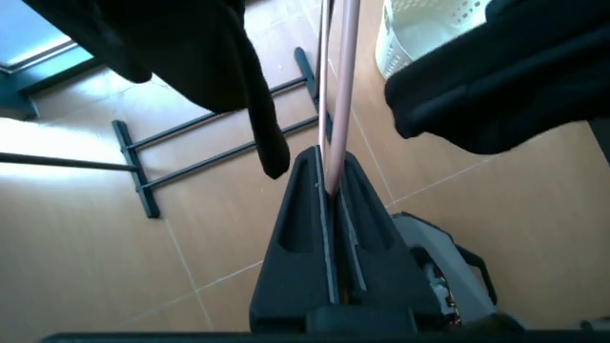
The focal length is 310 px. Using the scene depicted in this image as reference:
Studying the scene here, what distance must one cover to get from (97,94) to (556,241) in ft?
6.216

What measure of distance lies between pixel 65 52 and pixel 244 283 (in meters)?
1.162

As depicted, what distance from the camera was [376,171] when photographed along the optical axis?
1.203 metres

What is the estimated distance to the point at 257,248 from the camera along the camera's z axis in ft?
3.930

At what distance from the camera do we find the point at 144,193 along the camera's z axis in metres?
1.205

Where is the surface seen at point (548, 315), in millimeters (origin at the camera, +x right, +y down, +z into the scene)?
(914, 536, 1125)

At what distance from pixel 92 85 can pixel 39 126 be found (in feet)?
0.912

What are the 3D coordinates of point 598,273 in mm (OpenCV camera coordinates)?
(1099, 381, 1128)

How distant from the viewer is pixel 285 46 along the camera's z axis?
48.88 inches

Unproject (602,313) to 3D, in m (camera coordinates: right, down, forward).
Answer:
(1.102, 0.522, 1.117)

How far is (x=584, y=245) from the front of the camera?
1.138 m

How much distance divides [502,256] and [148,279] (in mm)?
1363

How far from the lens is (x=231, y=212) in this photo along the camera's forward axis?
1.213 m

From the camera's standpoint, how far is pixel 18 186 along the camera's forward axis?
1248mm

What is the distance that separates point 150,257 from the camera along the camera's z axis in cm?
120.4

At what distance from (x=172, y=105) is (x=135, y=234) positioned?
0.537 metres

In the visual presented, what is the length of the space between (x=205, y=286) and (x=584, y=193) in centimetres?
148.9

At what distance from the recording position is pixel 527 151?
117.8cm
